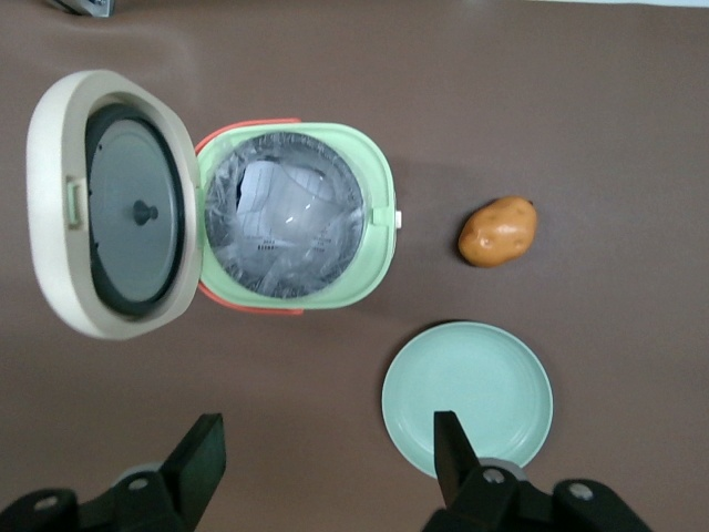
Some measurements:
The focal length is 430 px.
How far should I advance the hand so its fingertips are level with the cooker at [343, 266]?

20.6 cm

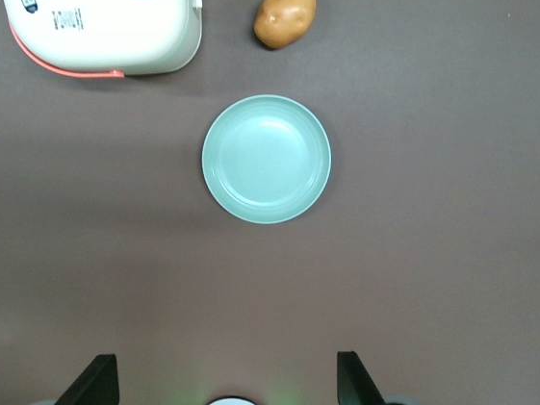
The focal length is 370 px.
How far should I advance the hand so its fingertips are level with the cooker?

25.1 cm

